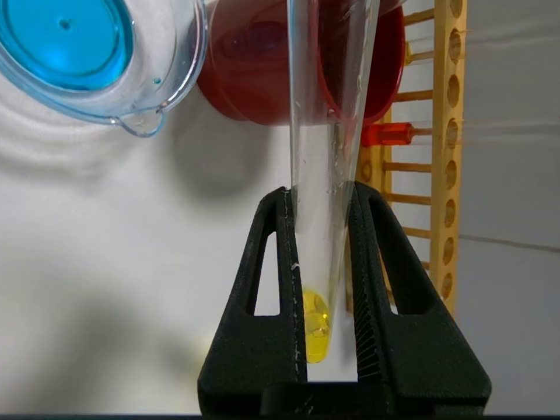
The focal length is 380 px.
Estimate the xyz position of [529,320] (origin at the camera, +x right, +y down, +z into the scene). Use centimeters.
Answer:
(30.0, 13.2, 44.3)

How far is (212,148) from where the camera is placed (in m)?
0.227

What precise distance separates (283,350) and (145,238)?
14.0 cm

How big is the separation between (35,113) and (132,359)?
0.128m

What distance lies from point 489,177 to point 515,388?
0.274 metres

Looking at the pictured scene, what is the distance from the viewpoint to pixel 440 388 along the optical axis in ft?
0.234

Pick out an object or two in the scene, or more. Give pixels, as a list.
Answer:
- tube (325, 146)
- yellow liquid (315, 327)

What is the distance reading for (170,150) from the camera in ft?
0.679

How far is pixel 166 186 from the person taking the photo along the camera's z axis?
20.7 centimetres

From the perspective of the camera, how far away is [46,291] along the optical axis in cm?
16.9

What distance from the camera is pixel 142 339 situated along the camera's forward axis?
8.05 inches

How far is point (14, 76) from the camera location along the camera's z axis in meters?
0.153

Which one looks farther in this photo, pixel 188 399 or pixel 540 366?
pixel 540 366

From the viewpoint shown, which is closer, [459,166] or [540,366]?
[459,166]

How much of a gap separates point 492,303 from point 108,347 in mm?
455

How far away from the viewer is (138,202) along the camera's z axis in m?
0.196

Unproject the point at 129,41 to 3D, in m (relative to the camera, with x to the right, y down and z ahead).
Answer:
(-0.072, -0.081, 0.184)

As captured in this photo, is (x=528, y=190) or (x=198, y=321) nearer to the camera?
(x=198, y=321)
